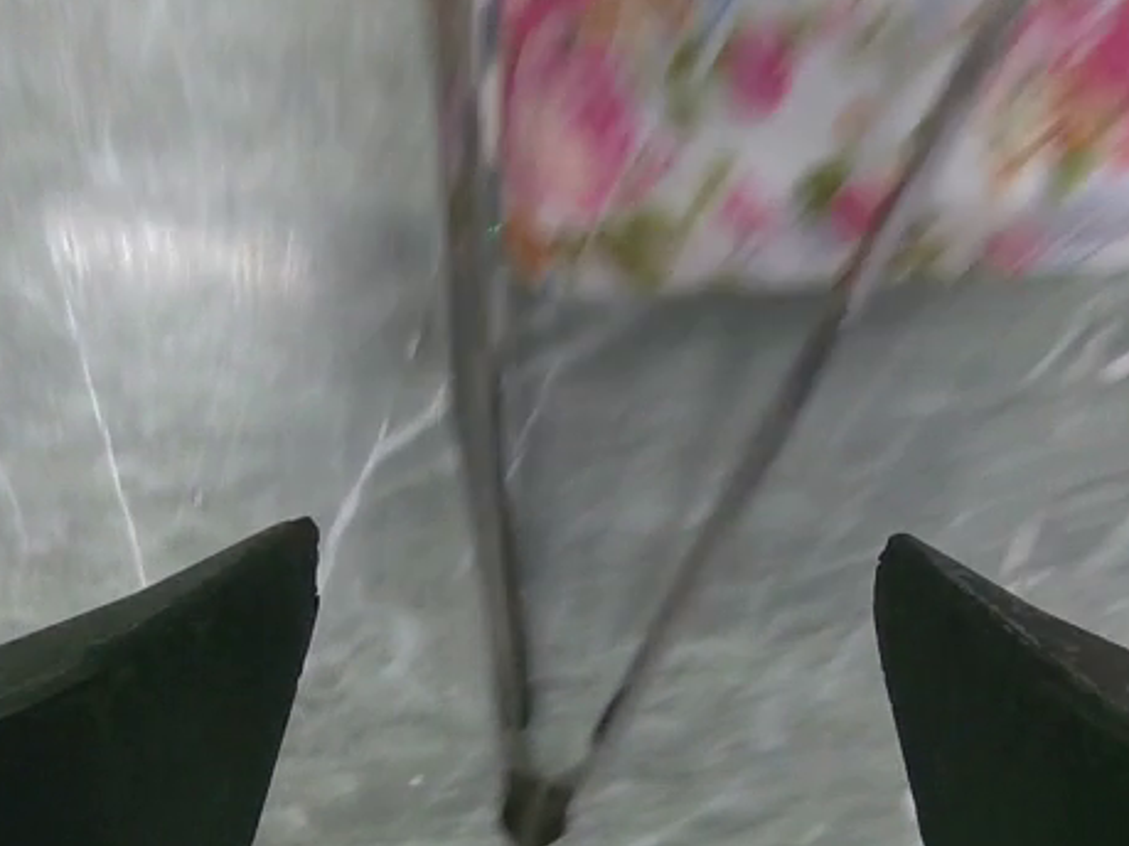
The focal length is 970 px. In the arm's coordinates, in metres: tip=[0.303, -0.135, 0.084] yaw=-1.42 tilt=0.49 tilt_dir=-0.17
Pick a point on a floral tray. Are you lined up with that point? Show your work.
Floral tray: at (736, 20)
Going straight down, the gripper lands at: (556, 387)
Gap right in the image: about 0.035 m
Gap up in the image: about 0.075 m
Image right, in the arm's axes = (cos(yaw), sin(yaw)) = (cos(-1.42), sin(-1.42)) = (0.150, -0.989)
Image up, in the arm's axes = (-sin(yaw), cos(yaw)) = (0.989, 0.150)
Move = gap right * image right + gap up * image up = 0.035 * (0.150, -0.989) + 0.075 * (0.989, 0.150) = (0.079, -0.023) m
Target = tip + move = (0.303, -0.135) + (0.079, -0.023) = (0.382, -0.158) m
Distance to move = sqrt(0.079^2 + (-0.023)^2) = 0.082 m
Lined up (within 0.02 m)? 0.082 >= 0.02, so no
